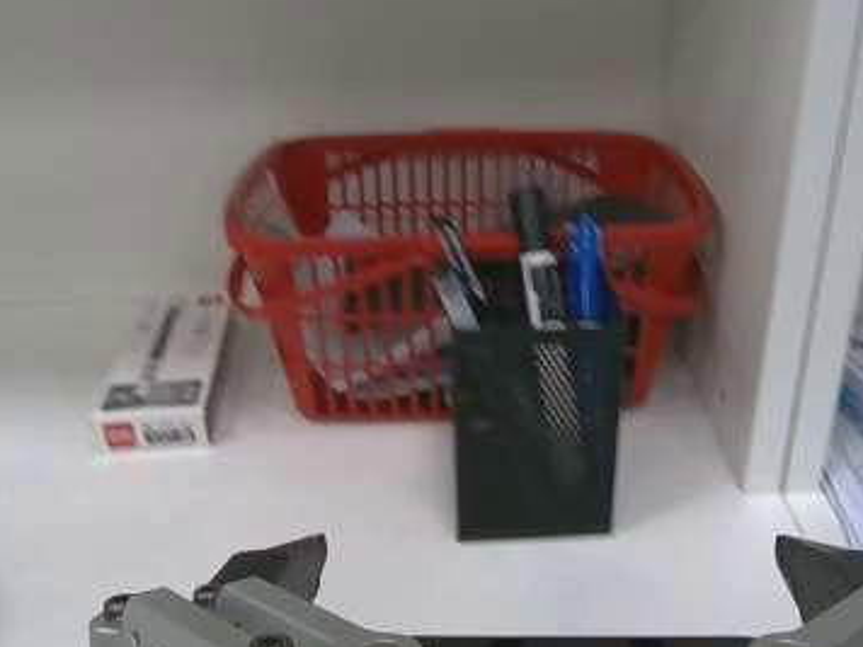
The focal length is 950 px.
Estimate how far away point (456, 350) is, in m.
0.384
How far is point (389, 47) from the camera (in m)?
0.584
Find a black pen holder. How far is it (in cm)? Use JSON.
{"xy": [534, 422], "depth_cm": 40.3}
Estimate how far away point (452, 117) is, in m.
0.607
